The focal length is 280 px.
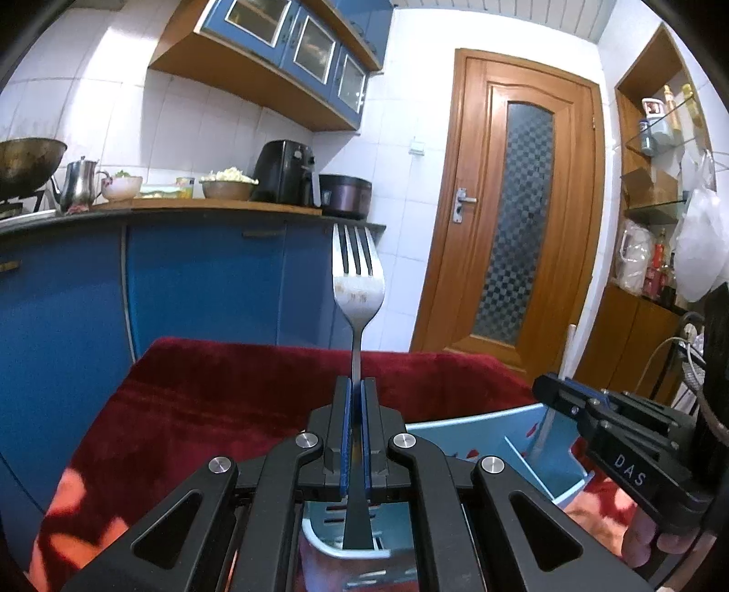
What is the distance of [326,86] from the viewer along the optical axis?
928 millimetres

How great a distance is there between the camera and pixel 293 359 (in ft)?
1.21

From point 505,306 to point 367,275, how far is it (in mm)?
1384

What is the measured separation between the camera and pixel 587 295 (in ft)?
3.52

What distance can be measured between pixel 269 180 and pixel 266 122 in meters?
0.44

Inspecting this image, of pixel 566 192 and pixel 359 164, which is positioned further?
pixel 359 164

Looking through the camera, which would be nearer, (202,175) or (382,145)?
(202,175)

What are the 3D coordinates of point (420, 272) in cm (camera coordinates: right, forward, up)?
(32.0, 141.1, 20.4)

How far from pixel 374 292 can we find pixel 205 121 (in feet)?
3.83

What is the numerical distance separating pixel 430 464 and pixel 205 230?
1.914ft

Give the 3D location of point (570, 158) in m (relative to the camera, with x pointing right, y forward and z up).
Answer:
(1.059, 0.946, 0.765)

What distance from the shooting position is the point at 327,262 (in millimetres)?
1030

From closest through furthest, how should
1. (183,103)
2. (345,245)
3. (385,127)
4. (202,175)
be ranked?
(345,245), (183,103), (202,175), (385,127)

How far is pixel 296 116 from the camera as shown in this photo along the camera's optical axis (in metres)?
1.15

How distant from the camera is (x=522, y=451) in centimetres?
16.2

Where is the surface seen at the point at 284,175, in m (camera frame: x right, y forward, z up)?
(-0.274, 0.935, 0.506)

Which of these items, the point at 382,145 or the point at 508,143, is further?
the point at 382,145

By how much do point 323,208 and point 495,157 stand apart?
887 millimetres

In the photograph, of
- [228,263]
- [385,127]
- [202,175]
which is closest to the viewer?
[228,263]

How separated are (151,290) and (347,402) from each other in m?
0.49

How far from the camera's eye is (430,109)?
1.16 metres

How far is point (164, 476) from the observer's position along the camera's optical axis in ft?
0.50

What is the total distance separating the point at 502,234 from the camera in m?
1.21
